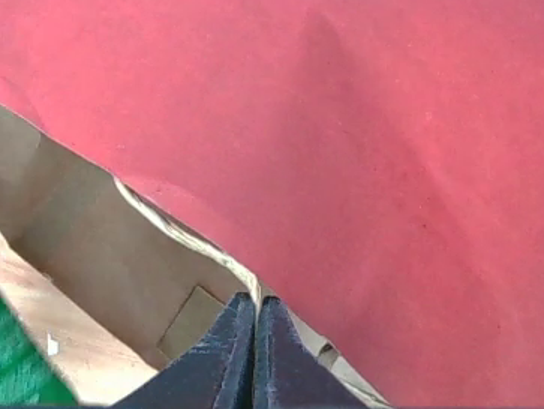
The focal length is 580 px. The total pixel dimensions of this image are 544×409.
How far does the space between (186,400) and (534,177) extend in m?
0.139

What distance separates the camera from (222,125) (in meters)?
0.162

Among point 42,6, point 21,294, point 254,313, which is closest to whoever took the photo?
point 254,313

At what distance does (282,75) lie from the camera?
0.174 metres

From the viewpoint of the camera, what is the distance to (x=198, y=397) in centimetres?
8.2

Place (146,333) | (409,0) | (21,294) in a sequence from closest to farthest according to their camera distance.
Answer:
(409,0), (146,333), (21,294)

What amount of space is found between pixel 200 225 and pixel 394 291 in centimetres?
5.3

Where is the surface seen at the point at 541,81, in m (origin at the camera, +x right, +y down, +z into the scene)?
(0.090, -0.041, 0.194)

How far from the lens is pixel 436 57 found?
190 millimetres

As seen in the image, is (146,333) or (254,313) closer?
(254,313)

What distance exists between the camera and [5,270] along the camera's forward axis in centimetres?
38.5

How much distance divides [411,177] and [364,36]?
0.166ft

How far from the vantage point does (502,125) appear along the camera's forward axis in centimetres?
18.3

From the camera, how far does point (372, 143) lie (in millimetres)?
171

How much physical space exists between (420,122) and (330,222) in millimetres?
48

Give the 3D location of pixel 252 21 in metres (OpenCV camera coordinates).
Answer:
(-0.006, -0.056, 0.183)

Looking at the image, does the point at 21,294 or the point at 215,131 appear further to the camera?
the point at 21,294

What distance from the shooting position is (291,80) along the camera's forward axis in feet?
0.570

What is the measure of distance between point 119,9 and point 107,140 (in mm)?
49

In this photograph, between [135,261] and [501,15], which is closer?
[501,15]

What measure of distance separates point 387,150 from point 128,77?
77mm

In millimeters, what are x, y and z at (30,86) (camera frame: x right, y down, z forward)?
(-65, -32, 159)

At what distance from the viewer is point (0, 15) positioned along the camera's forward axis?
0.560 ft
